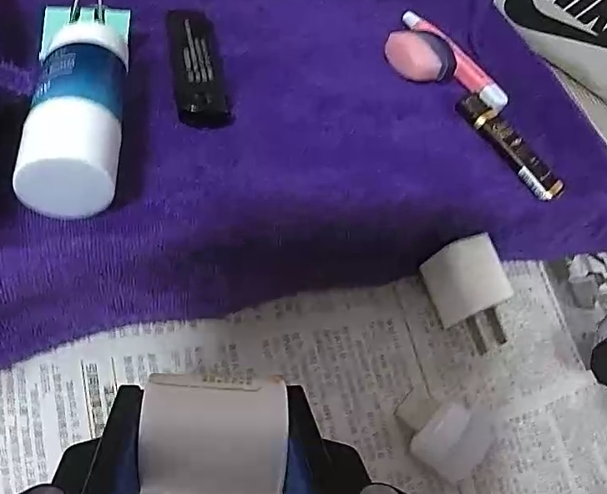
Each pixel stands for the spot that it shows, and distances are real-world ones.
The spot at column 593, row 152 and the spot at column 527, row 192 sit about 0.058m from each other.
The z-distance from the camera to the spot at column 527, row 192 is 0.264m.
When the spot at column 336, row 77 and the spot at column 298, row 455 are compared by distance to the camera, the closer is the spot at column 298, row 455.
